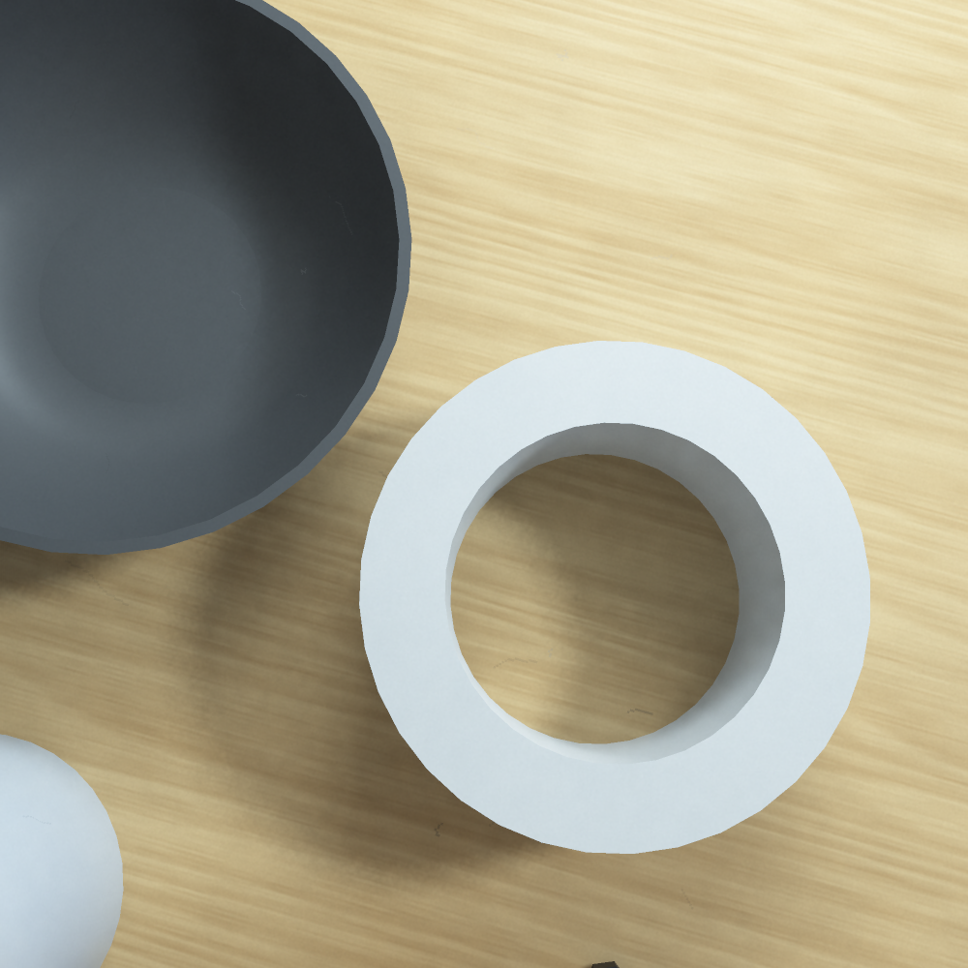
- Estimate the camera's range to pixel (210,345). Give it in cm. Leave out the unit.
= 31.8
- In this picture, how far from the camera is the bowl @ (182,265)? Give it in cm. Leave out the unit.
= 32.1
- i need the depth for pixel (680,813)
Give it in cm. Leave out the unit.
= 26.0
